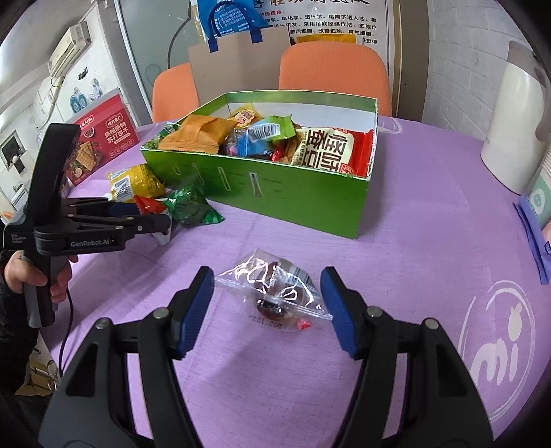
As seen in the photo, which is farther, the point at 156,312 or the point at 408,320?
the point at 408,320

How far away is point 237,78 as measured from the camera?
2.260 feet

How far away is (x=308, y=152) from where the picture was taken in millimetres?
179

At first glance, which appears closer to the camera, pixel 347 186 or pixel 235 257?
pixel 347 186

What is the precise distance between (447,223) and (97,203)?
38.3 cm

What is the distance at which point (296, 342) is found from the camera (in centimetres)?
13.0

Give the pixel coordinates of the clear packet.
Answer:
(276, 293)

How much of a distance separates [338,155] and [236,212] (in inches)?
4.68

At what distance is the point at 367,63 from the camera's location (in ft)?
1.521

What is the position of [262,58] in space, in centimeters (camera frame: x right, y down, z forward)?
(-1.1, -58.0, 61.5)

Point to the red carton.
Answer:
[100,145]

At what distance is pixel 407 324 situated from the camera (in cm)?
6.6

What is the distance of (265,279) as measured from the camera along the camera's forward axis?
0.379ft

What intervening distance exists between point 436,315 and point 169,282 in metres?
0.236

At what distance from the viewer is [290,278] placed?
0.119m

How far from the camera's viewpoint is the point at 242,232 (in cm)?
20.6

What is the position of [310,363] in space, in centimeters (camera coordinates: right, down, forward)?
(3.1, 10.0, 11.8)

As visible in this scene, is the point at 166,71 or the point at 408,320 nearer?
the point at 408,320

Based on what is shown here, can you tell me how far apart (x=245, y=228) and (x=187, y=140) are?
0.353 feet
